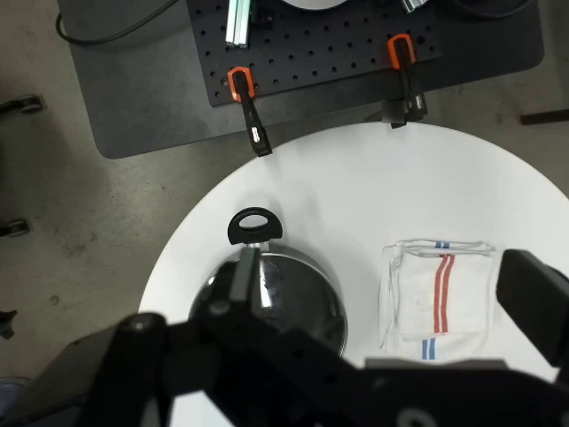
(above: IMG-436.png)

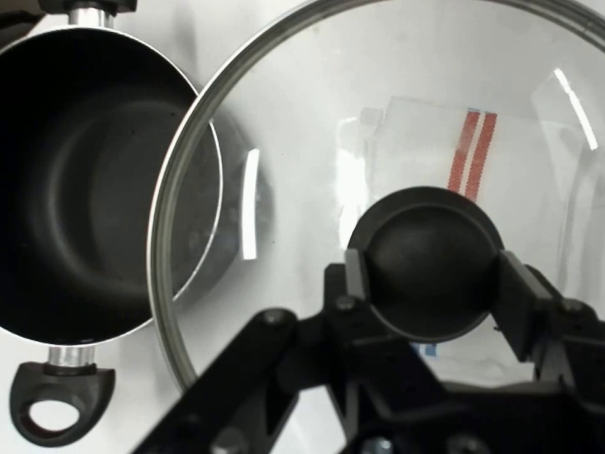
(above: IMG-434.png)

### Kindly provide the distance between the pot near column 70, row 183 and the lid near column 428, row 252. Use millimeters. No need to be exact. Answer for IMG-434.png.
~421 mm

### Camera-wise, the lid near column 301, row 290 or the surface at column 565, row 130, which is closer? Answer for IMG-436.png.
the lid near column 301, row 290

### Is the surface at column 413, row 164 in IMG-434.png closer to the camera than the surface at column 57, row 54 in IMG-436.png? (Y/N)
Y

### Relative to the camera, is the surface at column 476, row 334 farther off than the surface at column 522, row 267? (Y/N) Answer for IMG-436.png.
Y

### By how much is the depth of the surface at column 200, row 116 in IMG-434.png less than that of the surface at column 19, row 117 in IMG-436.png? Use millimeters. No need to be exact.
1281 mm

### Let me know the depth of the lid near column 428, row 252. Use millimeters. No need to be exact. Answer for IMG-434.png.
~155 mm

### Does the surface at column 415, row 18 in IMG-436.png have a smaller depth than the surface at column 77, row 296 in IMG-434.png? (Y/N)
N

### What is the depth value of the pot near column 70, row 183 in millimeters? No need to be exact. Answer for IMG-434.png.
~474 mm

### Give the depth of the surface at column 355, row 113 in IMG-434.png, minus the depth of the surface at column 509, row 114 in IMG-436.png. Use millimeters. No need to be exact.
-1102 mm

